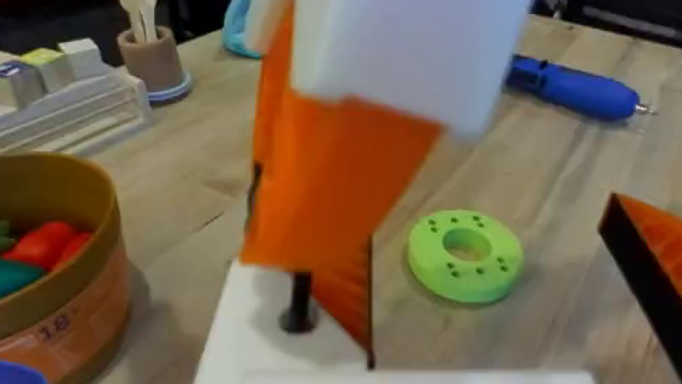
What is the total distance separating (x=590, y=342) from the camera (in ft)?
1.130

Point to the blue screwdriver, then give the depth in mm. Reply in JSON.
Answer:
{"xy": [570, 84], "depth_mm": 592}

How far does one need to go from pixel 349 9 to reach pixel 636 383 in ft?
1.113

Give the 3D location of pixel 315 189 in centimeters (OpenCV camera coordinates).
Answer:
(-0.5, 0.0, 10.6)

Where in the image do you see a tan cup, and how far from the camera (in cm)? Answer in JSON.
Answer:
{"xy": [149, 60], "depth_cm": 56.3}

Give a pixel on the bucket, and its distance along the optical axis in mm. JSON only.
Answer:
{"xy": [45, 314], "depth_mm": 259}

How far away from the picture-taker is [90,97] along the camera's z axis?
517 mm

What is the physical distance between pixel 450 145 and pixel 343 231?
44.9 centimetres

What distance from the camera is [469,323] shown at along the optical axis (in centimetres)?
35.6

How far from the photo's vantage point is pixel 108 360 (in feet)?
1.062

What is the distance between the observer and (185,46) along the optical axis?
0.727 meters

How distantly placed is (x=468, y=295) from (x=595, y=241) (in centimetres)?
14.6

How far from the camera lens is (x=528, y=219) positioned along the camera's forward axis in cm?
44.7

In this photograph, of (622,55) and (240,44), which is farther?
(622,55)

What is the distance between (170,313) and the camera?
0.358 metres

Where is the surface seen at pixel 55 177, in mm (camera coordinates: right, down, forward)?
(-186, -10, 341)

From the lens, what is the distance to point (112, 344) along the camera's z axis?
31.9 centimetres

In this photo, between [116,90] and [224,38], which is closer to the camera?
[116,90]

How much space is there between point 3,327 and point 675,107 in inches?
28.35

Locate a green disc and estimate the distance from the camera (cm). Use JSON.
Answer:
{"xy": [464, 257], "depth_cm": 39.9}

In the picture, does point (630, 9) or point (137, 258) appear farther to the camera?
point (630, 9)

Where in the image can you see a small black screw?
[297,303]
